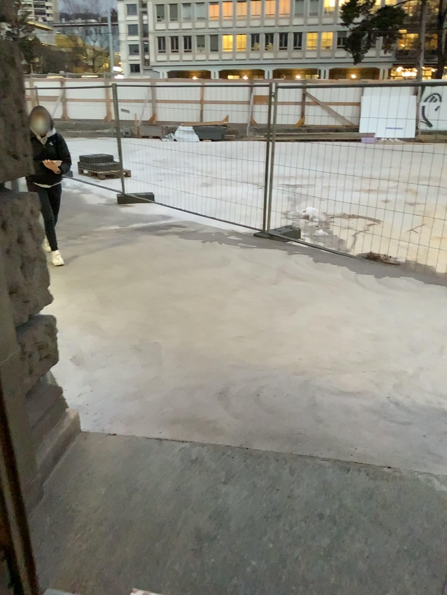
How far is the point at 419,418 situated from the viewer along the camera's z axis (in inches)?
94.5

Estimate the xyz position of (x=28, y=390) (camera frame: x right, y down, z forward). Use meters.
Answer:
(-0.76, 0.39, 1.92)

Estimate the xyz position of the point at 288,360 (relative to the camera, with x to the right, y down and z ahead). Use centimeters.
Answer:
(41, 43, 304)

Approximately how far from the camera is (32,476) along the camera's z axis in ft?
5.02

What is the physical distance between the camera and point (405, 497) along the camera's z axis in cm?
188

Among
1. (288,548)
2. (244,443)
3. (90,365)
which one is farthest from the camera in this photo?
(90,365)

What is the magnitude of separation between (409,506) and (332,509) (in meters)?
0.29

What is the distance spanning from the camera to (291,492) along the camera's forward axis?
6.25 ft

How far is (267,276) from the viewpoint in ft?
15.5

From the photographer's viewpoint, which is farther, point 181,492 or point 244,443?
point 244,443

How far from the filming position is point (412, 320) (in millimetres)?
3648

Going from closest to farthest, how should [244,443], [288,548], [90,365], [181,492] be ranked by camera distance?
1. [288,548]
2. [181,492]
3. [244,443]
4. [90,365]

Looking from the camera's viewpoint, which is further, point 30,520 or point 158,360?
point 158,360

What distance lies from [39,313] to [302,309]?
232 centimetres

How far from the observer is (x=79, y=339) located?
3.36m

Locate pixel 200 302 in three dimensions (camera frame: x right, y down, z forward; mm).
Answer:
(-184, 92, 4074)

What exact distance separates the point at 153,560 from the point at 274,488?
1.78 feet

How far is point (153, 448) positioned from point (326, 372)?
1185mm

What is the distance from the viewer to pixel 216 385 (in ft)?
8.95

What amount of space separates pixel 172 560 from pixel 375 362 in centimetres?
182

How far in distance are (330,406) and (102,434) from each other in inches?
44.6

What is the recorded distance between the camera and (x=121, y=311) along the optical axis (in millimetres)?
3896
